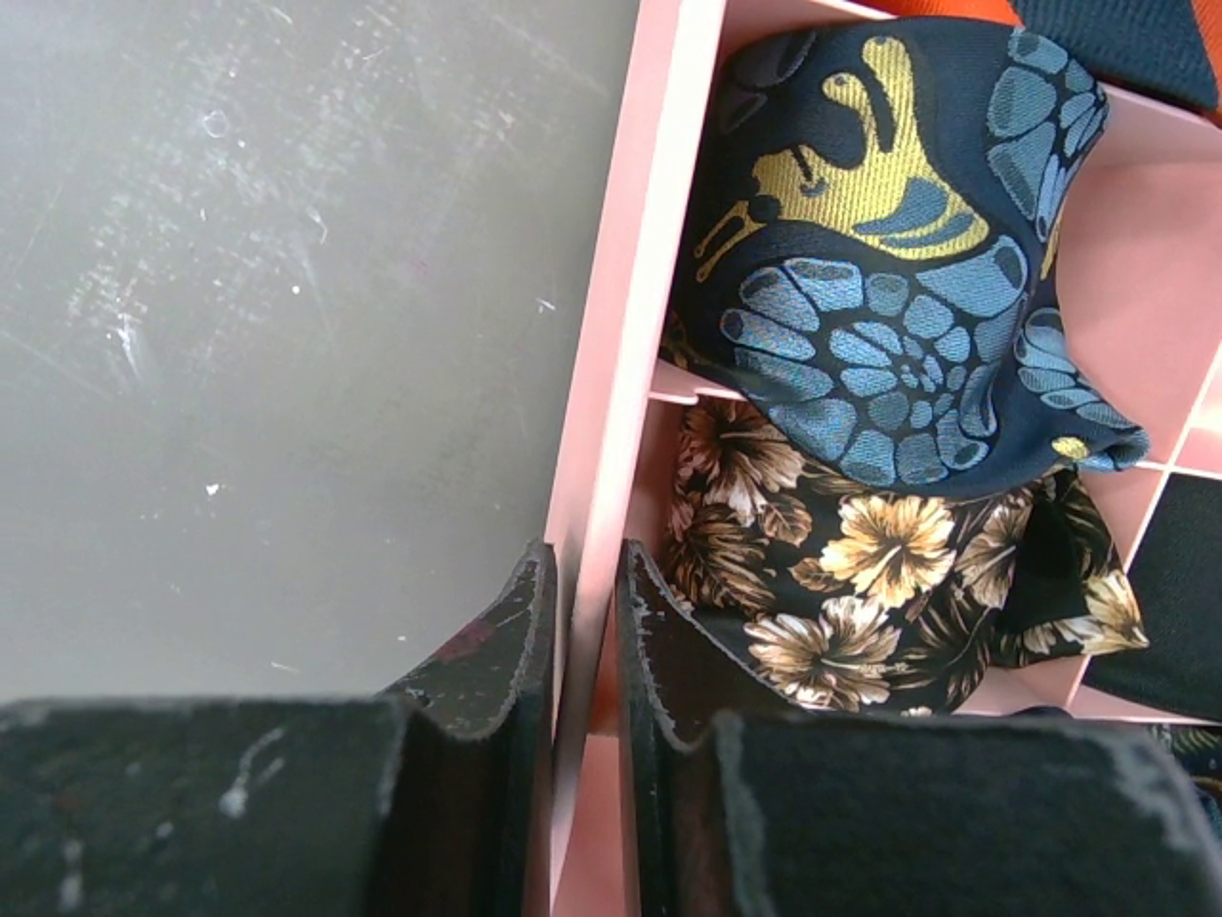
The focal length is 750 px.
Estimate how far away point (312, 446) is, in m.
0.19
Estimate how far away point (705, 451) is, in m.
0.18
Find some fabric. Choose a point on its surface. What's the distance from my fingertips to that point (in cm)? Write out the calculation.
Where the fingertips would meet: at (592, 566), depth ≈ 14.9 cm
Fabric: at (860, 597), depth ≈ 17.0 cm
Ahead = object depth - fingertip depth = 17.0 - 14.9 = 2.1 cm
Right of the fingertips ≈ 6.1 cm
Down from the fingertips ≈ 1.0 cm
Distance = √(ahead² + right² + down²) = √(2.1² + 6.1² + 1.0²) = 6.5 cm
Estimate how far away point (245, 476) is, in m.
0.19
